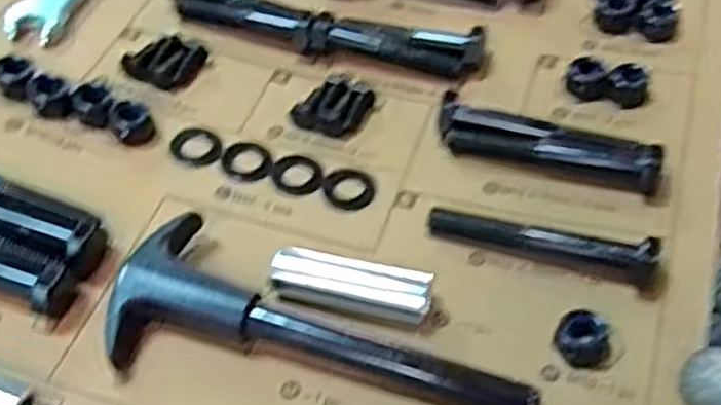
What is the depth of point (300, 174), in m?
0.280
